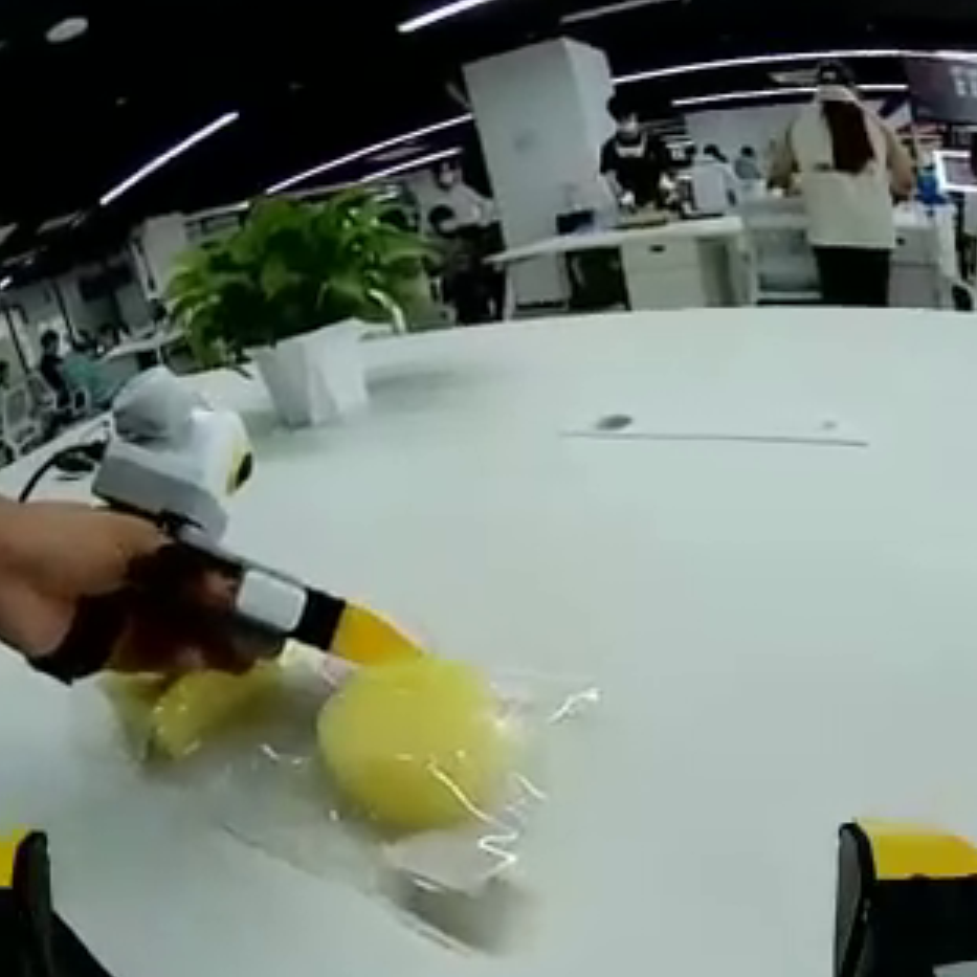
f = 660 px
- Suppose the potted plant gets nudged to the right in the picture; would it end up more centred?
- Yes.
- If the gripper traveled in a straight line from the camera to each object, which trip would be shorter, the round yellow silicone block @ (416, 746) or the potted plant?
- The round yellow silicone block.
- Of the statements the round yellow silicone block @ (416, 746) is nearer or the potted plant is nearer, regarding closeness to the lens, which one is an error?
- The potted plant is nearer.
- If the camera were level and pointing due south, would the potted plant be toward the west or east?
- East.
